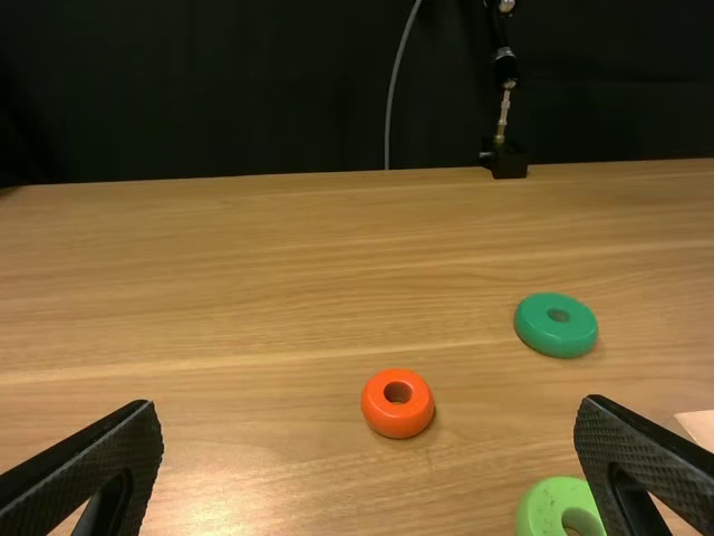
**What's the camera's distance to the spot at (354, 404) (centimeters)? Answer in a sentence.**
Looking through the camera, the spot at (354, 404) is about 28 centimetres away.

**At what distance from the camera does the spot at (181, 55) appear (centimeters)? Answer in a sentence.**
The spot at (181, 55) appears at a camera distance of 60 centimetres.

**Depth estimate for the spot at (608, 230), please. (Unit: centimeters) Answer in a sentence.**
By my estimate, the spot at (608, 230) is 47 centimetres from the camera.

